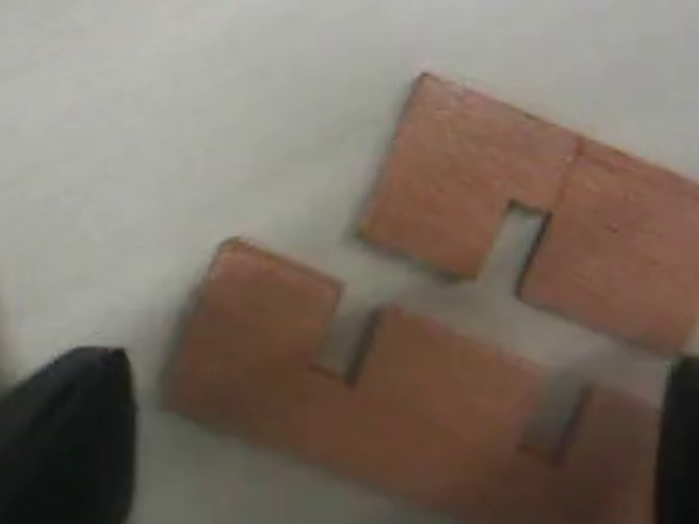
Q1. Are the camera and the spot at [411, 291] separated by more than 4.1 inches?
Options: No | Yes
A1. Yes

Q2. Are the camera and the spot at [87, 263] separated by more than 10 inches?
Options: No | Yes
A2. No

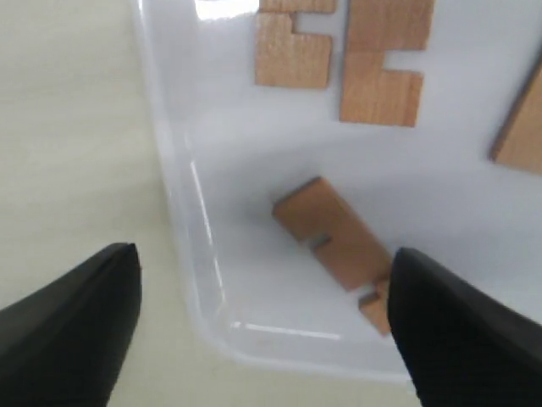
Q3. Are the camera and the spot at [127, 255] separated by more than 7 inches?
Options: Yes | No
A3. No

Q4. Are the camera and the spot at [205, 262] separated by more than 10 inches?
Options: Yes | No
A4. No

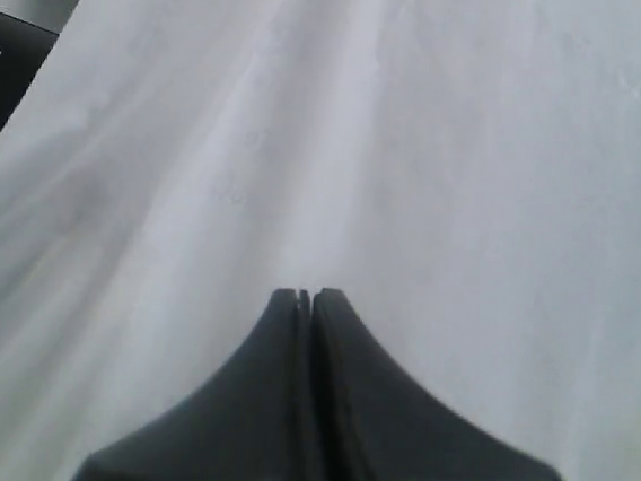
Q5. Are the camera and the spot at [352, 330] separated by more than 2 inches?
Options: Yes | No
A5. Yes

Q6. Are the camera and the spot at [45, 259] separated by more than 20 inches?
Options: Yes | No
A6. Yes

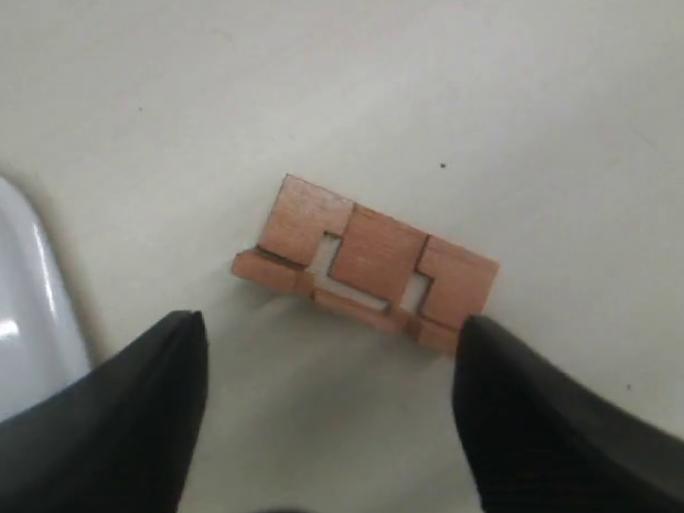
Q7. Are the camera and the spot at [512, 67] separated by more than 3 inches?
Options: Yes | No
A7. Yes

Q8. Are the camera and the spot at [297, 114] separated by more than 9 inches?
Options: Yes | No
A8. No

